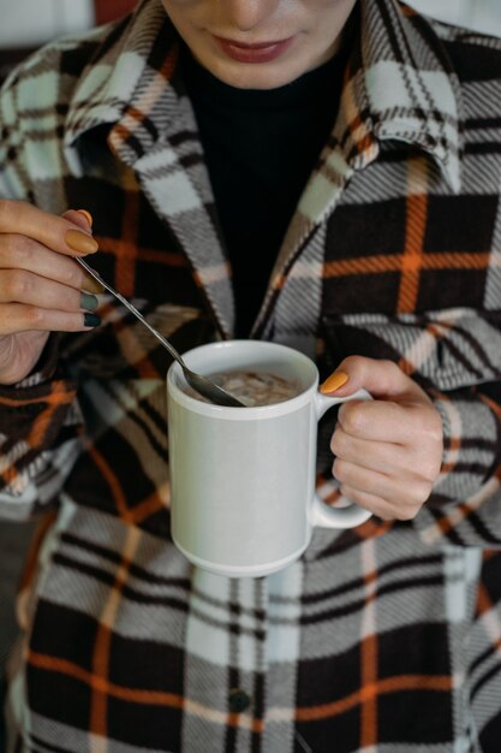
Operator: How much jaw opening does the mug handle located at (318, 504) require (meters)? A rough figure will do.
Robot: ~0.03m.
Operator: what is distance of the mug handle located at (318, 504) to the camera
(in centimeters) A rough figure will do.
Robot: ~74cm.
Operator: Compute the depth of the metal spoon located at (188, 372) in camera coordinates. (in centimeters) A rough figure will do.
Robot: ~69cm.
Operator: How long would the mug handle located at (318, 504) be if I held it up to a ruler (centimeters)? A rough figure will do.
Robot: ~8cm.
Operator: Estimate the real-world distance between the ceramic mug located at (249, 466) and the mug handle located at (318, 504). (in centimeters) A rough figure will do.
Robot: ~9cm.
